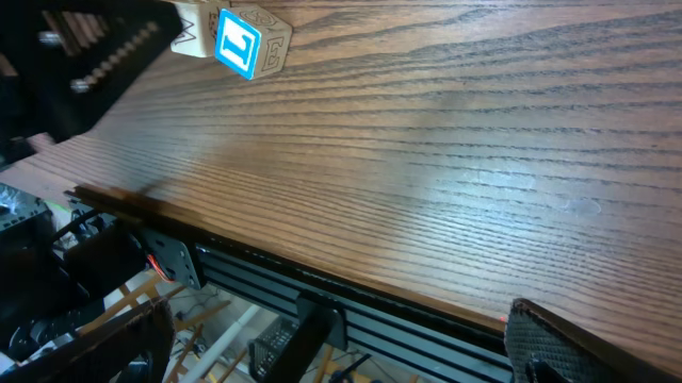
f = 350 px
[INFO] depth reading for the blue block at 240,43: 8 inches.
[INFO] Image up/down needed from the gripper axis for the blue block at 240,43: Up.
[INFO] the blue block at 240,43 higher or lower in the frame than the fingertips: Higher.
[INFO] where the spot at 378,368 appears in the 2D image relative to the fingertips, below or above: Below.
